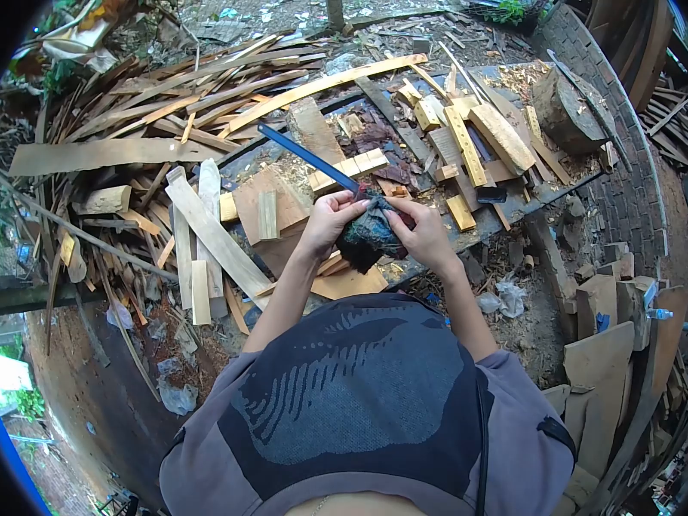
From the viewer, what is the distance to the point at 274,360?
248 millimetres

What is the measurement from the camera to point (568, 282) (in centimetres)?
130.2

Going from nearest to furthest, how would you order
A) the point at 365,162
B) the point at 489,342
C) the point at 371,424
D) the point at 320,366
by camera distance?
the point at 371,424 → the point at 320,366 → the point at 489,342 → the point at 365,162

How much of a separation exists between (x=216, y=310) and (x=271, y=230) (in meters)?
0.36

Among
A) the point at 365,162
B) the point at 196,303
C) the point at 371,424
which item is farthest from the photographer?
the point at 196,303

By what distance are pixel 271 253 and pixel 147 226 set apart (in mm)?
1138

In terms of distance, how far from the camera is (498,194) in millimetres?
732

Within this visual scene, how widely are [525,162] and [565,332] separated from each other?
1.42 metres

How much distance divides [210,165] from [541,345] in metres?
2.11

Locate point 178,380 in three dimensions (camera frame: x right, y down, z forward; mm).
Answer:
(-1129, 808, 1379)

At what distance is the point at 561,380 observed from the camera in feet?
4.41

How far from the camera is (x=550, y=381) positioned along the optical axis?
1366mm

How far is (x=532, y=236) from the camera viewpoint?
134.9 cm

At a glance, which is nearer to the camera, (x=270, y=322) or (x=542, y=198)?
(x=270, y=322)

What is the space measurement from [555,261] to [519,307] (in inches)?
15.47

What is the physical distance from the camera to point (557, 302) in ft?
4.31

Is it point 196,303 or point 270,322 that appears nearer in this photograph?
point 270,322

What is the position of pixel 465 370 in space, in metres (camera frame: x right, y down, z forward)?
(0.116, 0.110, 0.220)

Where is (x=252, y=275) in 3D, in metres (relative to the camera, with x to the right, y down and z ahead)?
(-0.279, 0.052, 0.768)

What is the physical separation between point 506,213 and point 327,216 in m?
0.74

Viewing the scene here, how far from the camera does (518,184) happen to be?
78.0 centimetres

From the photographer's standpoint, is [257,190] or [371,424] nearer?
[371,424]

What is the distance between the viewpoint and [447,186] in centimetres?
80.2
